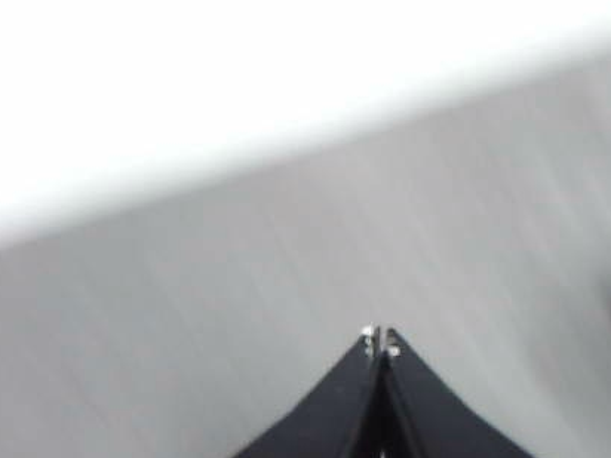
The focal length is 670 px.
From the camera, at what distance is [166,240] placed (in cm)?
70.1

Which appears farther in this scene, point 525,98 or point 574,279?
point 525,98

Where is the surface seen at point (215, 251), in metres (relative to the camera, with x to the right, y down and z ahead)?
(-0.088, 0.022, 0.682)

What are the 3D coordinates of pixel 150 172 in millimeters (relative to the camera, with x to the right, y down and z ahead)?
(-173, -64, 783)

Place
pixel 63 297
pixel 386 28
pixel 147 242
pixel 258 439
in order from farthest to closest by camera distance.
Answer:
pixel 386 28
pixel 147 242
pixel 63 297
pixel 258 439

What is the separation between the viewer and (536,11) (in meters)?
0.905

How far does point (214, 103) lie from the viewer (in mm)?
801

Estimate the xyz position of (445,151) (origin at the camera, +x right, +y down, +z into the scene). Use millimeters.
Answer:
(160, -88, 756)

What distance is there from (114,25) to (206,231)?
228 millimetres

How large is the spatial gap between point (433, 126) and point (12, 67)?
448 mm

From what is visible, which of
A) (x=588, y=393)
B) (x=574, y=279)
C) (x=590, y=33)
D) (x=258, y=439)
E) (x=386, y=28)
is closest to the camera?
(x=258, y=439)

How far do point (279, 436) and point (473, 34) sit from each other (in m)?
0.880

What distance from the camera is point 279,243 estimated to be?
679mm

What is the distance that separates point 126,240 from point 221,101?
20.5 centimetres

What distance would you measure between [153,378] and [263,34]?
1.323 ft

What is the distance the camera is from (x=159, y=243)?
0.698m

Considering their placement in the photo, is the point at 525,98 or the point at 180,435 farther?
the point at 525,98

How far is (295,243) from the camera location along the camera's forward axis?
0.676 m

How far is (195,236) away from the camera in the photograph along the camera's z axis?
0.702 m

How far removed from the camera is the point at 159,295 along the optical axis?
64.6 cm

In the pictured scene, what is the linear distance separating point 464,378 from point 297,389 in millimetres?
136

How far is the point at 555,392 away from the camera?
51.9 centimetres

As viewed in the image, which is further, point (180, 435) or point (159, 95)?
point (159, 95)
